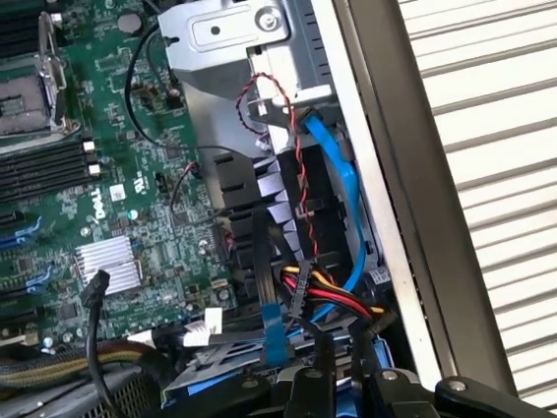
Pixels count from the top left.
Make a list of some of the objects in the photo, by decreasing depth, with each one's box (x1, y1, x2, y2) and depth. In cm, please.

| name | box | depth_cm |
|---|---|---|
| green motherboard | [0, 0, 236, 345] | 33.1 |
| black memory slot | [0, 162, 87, 195] | 32.8 |
| black memory slot | [0, 176, 98, 204] | 32.7 |
| silver heatsink | [76, 236, 142, 295] | 32.0 |
| black memory slot | [0, 306, 45, 327] | 31.0 |
| black cable connector | [81, 269, 110, 308] | 26.5 |
| multicolored wire bundle | [0, 340, 154, 388] | 24.0 |
| blue cable | [304, 114, 367, 322] | 21.4 |
| black cable connector | [365, 311, 399, 339] | 18.3 |
| multicolored wire bundle | [280, 266, 385, 321] | 16.1 |
| black cable connector | [288, 260, 314, 319] | 15.8 |

